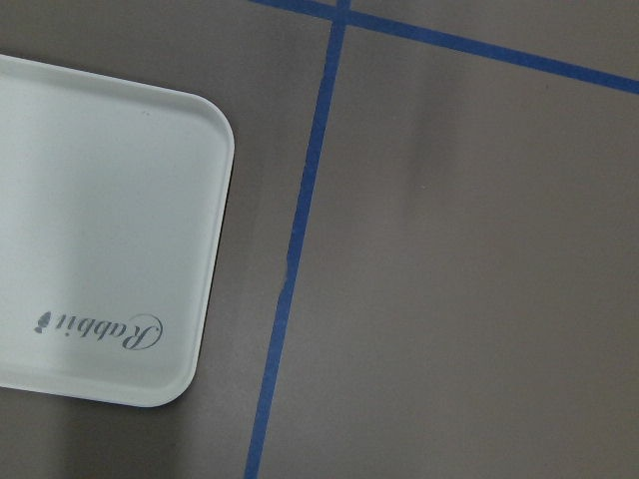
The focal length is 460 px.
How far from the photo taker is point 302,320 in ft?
1.15

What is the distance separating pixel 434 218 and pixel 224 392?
0.21 metres

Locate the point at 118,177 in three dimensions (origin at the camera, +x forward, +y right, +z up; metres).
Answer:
(0.327, -0.143, 0.043)

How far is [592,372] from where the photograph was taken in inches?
14.78

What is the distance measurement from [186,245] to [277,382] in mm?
125

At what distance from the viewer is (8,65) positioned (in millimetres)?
311

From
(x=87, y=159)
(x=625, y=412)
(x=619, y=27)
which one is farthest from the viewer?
(x=625, y=412)

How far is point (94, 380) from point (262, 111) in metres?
0.23

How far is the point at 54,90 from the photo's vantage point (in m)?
0.32

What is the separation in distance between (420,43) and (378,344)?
0.751 feet

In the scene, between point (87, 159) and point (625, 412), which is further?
point (625, 412)

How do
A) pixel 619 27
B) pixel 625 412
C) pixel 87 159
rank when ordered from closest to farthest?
pixel 87 159 → pixel 619 27 → pixel 625 412

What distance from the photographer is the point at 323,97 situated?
0.34m

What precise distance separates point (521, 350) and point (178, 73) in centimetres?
33.6

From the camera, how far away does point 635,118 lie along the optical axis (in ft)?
1.18

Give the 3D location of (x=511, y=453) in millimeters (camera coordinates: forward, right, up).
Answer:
(376, 157, -177)

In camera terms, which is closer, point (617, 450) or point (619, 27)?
point (619, 27)

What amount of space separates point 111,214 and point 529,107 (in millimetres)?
320

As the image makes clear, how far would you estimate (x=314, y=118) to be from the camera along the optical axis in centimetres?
33.7

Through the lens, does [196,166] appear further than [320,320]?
No

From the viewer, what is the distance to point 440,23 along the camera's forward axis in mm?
339

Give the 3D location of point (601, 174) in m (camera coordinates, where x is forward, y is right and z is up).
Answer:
(0.360, 0.221, 0.050)

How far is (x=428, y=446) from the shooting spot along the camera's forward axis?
0.37m
